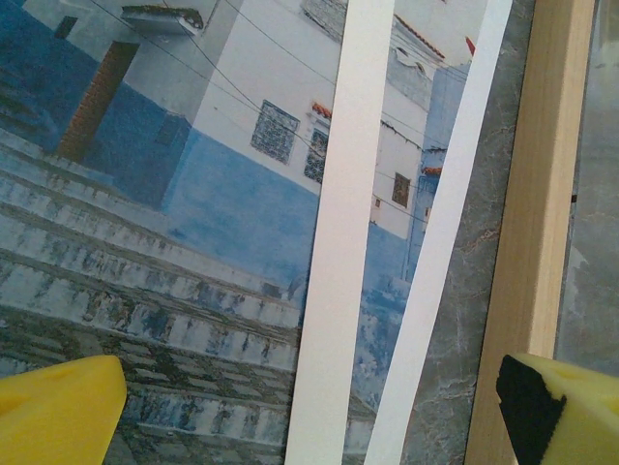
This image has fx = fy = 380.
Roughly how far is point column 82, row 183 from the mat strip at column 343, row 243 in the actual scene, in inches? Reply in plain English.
Around 3.9 inches.
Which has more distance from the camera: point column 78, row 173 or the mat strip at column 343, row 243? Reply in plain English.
Looks like the mat strip at column 343, row 243.
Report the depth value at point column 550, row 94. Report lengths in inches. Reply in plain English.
Looks like 8.3 inches.
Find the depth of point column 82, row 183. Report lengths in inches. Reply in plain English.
Its depth is about 4.7 inches.
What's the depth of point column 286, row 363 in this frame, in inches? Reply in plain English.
I'd estimate 5.7 inches.
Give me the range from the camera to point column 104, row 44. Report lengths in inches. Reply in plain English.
The depth is 4.9 inches.
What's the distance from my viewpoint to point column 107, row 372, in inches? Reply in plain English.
I'd estimate 3.5 inches.
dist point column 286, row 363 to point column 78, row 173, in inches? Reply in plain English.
Around 3.8 inches, point to point.
